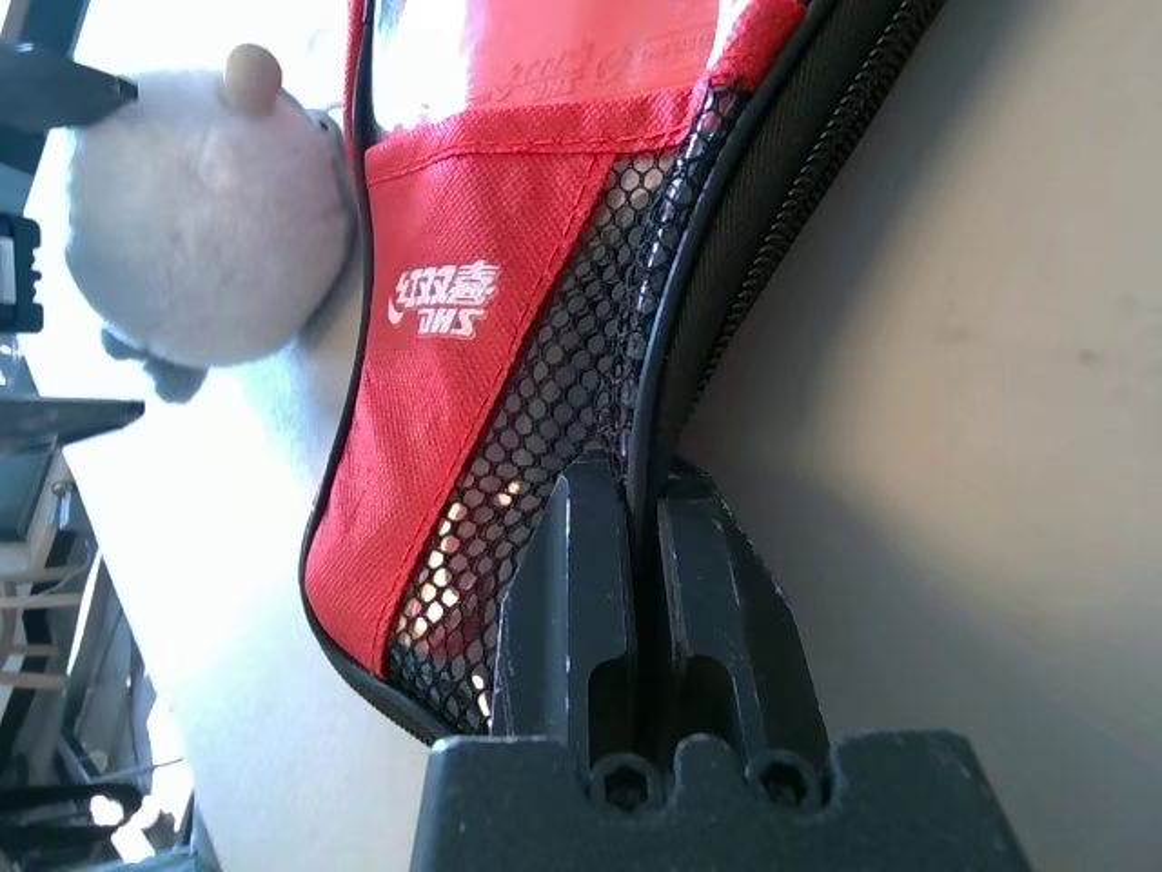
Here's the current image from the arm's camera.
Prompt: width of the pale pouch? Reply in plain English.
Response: Width-wise, the pale pouch comes in at 8.5 cm.

